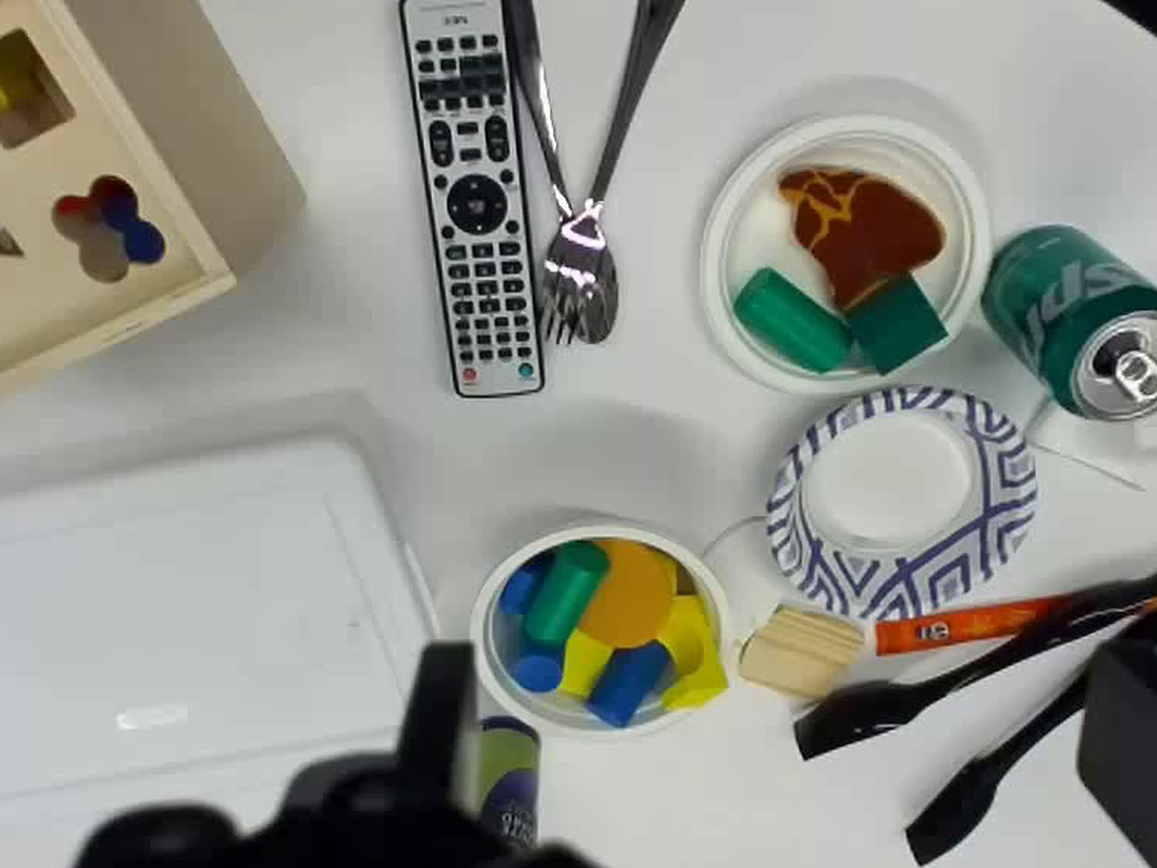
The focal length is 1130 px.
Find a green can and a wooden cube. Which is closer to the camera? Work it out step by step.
Green can: pixel (1088, 323), depth: about 51.0 cm
Wooden cube: pixel (33, 200), depth: about 45.0 cm
Comparison: 45.0 < 51.0
Closer: wooden cube
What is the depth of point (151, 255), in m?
0.461
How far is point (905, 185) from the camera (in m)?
0.586
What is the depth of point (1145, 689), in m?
0.142
